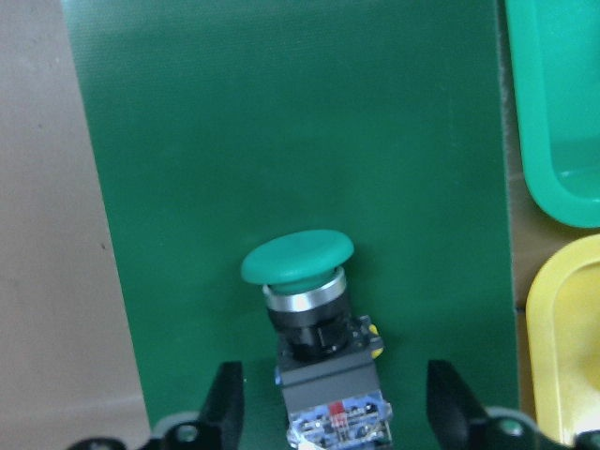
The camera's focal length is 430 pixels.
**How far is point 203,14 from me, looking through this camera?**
14.6cm.

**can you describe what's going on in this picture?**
a push button switch with a green cap is lying on a green mat, with the dark gripper fingers reaching in from the bottom on either side of it. parts of a green container and a yellow container show along the right edge. a plain pale surface runs down the left side.

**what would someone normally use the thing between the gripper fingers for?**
it's pressed to switch a machine or circuit on or off.

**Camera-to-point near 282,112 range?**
15.3cm.

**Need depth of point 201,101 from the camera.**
15.1cm.

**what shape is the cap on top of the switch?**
round and domed, like a mushroom

